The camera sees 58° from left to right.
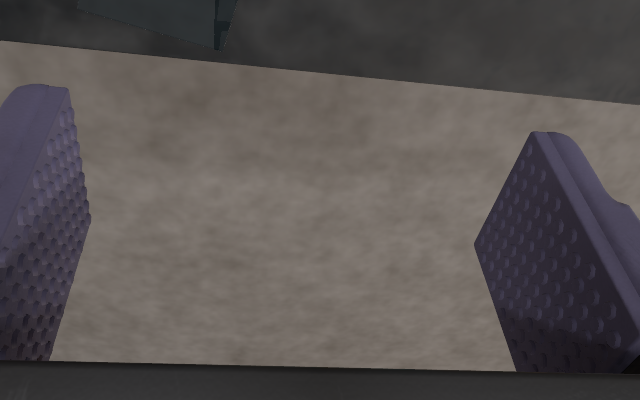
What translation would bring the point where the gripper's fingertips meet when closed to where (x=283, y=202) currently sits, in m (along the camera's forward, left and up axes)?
(1.658, 0.109, -0.013)

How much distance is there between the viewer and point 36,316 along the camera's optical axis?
0.324 ft

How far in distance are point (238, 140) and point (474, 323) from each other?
1302 millimetres

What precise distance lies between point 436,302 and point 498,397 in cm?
222.1

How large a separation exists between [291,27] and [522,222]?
12.51 inches

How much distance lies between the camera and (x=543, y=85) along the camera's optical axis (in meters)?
0.458

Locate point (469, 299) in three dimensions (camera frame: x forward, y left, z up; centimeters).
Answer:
(221.7, -57.3, -38.2)

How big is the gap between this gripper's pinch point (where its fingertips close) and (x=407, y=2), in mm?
308

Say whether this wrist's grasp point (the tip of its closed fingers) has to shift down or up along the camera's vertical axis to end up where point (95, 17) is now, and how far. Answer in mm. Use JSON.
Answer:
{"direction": "up", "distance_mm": 119}

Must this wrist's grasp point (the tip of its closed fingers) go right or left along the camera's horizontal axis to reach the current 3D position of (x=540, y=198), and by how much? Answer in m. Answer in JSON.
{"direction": "right", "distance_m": 0.049}

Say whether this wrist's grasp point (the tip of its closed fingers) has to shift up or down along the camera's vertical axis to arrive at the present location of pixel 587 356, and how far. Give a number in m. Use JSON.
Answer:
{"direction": "down", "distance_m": 0.033}

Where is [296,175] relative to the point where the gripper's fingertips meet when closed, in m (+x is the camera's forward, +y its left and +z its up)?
(1.584, 0.066, 0.067)

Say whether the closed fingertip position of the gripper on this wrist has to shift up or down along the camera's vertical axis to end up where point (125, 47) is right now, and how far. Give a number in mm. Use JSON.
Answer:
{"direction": "up", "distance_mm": 103}

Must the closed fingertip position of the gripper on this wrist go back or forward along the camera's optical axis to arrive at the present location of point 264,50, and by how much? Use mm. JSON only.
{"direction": "forward", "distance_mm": 289}

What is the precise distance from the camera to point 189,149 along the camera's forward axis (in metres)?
1.620

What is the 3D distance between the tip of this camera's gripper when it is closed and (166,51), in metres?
0.321

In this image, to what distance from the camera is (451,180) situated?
177.0 centimetres

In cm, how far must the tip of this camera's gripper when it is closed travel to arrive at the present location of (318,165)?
156.5

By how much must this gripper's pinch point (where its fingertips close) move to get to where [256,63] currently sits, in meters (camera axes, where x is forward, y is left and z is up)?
(0.296, 0.043, 0.096)

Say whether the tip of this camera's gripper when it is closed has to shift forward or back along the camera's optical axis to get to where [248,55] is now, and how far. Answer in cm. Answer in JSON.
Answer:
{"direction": "forward", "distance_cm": 29.1}
